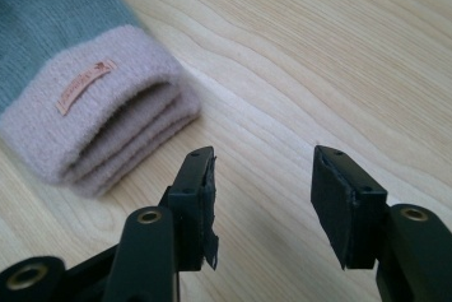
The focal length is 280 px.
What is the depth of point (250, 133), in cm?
16.0
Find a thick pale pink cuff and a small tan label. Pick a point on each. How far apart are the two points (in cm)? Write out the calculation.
Thick pale pink cuff: at (70, 145), depth: about 11.5 cm
Small tan label: at (105, 66), depth: about 12.4 cm
Offset in the image plane: about 3.7 cm
Depth offset = 12.4 - 11.5 = 0.9 cm
Total distance = sqrt(offset in the image plane^2 + depth offset^2) = sqrt(3.7^2 + 0.9^2) = 3.8 cm
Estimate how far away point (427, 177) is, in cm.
15.3
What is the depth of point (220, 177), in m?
0.151
